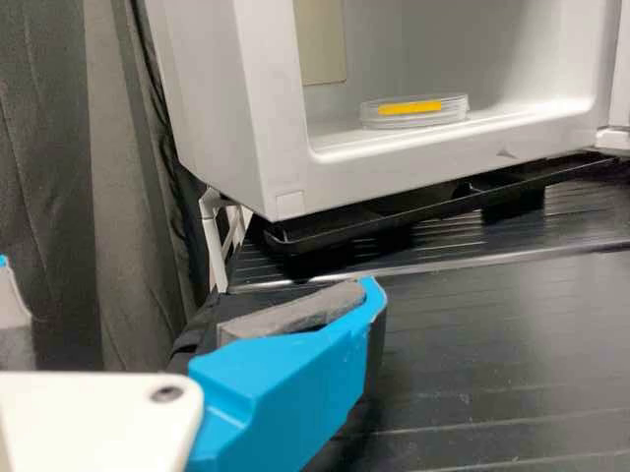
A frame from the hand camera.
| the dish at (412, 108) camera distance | 34.7 cm. |
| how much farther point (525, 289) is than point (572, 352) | 5.1 cm. |
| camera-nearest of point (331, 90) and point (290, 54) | Point (290, 54). |
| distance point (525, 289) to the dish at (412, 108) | 17.0 cm. |
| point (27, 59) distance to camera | 64.8 cm. |
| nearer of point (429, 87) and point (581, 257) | Point (581, 257). |
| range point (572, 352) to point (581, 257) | 9.9 cm. |
